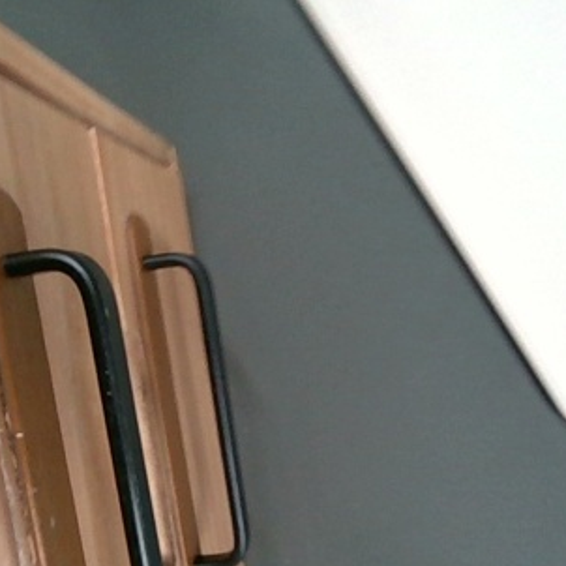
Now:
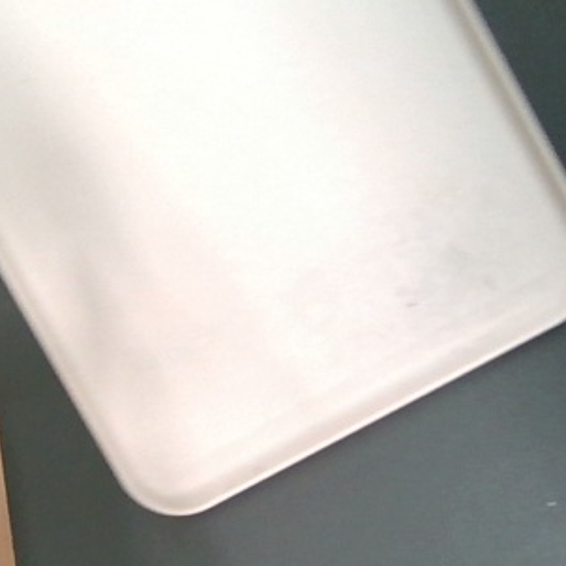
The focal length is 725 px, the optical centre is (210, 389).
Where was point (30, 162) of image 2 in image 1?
[471, 139]
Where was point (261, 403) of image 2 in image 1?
out of view
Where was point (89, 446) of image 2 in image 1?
[524, 383]
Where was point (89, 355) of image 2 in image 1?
[526, 303]
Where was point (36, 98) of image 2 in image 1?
[476, 83]
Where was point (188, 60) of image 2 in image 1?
out of view
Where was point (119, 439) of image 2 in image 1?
[553, 374]
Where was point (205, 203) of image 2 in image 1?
out of view
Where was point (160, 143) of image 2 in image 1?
out of view
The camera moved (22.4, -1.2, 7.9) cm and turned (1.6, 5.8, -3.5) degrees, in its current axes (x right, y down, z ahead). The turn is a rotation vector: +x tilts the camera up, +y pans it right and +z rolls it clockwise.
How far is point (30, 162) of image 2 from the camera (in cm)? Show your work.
Same point in image 1: (471, 139)
Lens distortion: small
Without the rotation = (471, 139) rotated by (-1.6, -5.8, 3.5) degrees = (402, 182)
Parallax in x = 402 − 30 = 372 px
Pixels from centre = 402 − 210 = 192 px
Depth = (focal length × move right − pixels from centre × move ahead) ÷ parallax = (725 × 22.4 − 192 × 7.9) ÷ 372 = (16240 − 1516.8) ÷ 372 = 14723.2 ÷ 372 = 39.6 cm
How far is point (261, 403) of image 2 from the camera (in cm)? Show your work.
Same point in image 1: out of view, so can't triangulate
Depth ≈ 39.2 cm
